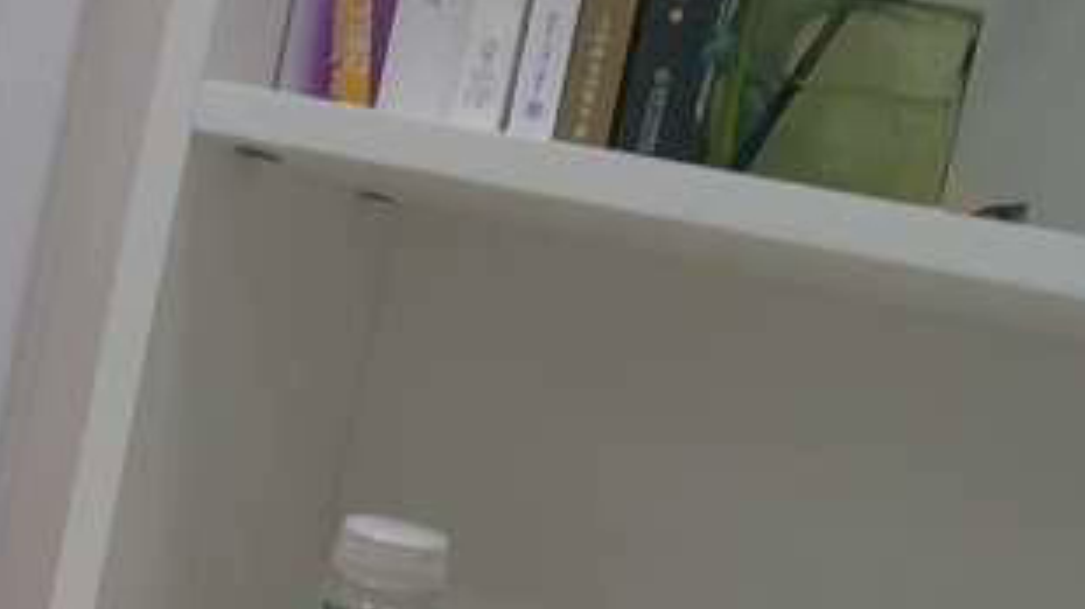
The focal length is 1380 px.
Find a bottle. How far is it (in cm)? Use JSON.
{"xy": [841, 96], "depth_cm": 52.8}
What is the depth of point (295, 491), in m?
0.662
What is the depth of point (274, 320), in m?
0.593
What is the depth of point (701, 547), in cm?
66.6
